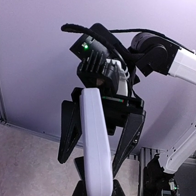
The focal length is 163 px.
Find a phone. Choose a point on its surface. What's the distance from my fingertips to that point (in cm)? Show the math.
Where the fingertips would meet: at (97, 186), depth ≈ 9.4 cm
Phone: at (96, 147), depth ≈ 7.1 cm
Forward = object depth - fingertip depth = 7.1 - 9.4 = -2.3 cm
Right of the fingertips ≈ -0.1 cm
Down from the fingertips ≈ -3.2 cm
Total distance = √(forward² + right² + down²) = √((-2.3)² + (-0.1)² + (-3.2)²) = 3.9 cm
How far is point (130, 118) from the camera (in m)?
0.188
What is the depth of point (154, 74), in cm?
53.4
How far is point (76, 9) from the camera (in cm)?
47.3
